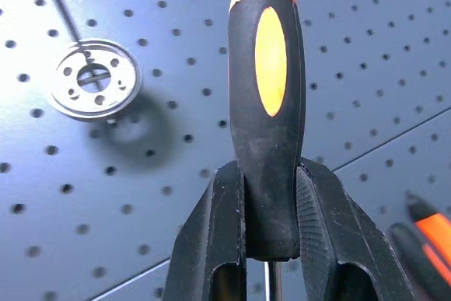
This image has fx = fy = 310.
* **the round metal holder_width:** 4.7 cm.
* **measured depth of the round metal holder:** 18.0 cm.
